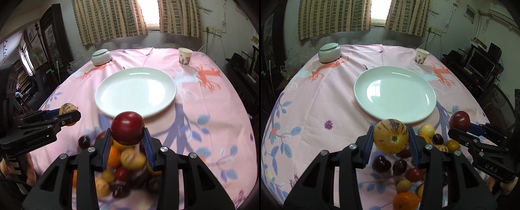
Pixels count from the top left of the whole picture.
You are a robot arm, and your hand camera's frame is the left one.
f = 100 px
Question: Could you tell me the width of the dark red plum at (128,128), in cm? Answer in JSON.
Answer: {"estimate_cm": 3.9}

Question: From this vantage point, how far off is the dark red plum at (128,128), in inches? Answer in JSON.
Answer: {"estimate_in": 4.2}

